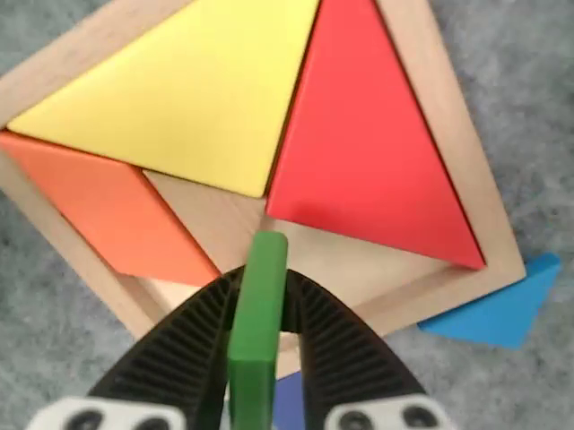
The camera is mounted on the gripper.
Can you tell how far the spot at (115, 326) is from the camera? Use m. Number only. 0.144
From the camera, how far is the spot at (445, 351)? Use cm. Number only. 14.7
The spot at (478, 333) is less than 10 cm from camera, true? No
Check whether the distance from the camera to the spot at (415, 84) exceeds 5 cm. Yes
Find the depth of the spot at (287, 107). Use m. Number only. 0.104
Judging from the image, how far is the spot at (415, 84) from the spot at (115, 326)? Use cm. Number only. 12.5
